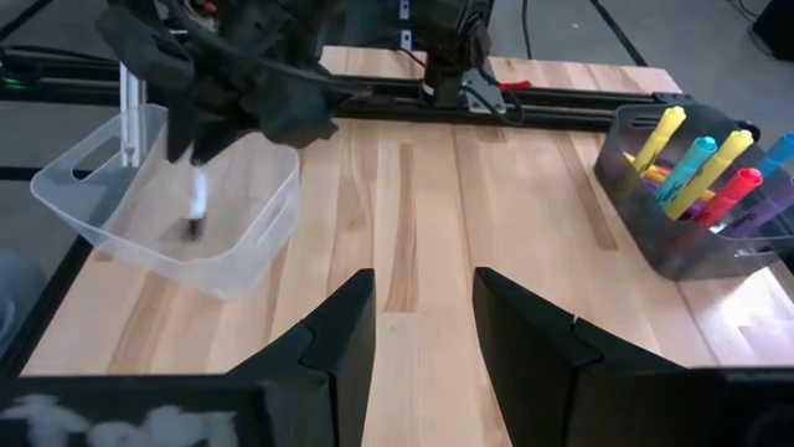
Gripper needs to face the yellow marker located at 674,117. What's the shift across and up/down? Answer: 26.5 centimetres to the right and 1.3 centimetres up.
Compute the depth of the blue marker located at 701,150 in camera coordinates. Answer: About 36.5 centimetres.
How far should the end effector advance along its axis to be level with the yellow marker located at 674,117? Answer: About 31.2 centimetres.
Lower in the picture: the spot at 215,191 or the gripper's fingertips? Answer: The gripper's fingertips.
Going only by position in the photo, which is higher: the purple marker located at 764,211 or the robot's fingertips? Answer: The purple marker located at 764,211.
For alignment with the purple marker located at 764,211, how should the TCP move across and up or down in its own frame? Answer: 33.0 centimetres to the right and 6.6 centimetres down.
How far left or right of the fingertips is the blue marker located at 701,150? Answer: 26.9 centimetres to the right.
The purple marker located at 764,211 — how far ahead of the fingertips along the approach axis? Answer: About 25.4 centimetres.
